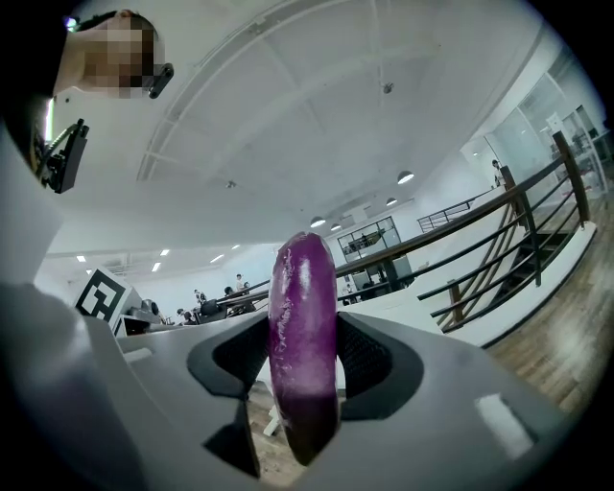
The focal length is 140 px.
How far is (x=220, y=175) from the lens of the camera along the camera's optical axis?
2627 millimetres

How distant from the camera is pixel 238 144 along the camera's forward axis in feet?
7.38

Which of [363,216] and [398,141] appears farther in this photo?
[363,216]

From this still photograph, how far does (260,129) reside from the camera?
2.18 m

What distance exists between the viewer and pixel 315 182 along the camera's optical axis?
14.118 ft

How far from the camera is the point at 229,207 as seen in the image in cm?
332.4

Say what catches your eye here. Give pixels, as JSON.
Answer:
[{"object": "purple eggplant", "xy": [302, 326]}]

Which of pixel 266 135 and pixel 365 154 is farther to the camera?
pixel 365 154

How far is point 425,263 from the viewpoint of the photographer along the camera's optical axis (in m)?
7.00

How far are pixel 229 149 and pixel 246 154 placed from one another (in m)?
0.36

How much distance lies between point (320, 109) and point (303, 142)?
0.79 m

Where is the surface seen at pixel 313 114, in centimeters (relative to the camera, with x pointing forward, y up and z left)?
(227.4, 252.5, -11.7)

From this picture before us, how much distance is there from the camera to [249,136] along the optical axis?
2.21m

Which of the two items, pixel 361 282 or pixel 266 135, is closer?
pixel 266 135

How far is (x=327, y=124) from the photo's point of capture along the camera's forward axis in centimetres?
256.6

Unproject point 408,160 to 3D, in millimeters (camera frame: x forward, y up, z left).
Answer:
(4264, 3063, -3712)

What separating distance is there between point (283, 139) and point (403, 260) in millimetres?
8823

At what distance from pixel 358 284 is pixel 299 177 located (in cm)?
727.4
